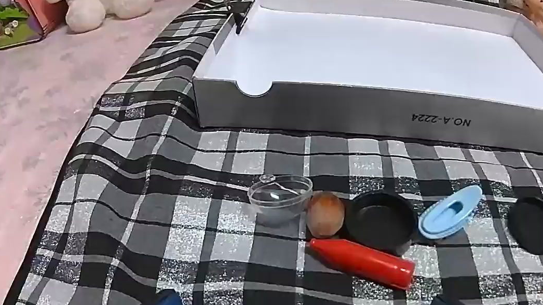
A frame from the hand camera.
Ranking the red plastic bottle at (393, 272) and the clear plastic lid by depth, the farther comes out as the clear plastic lid.
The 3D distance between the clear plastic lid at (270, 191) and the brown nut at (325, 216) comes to 0.04 m.
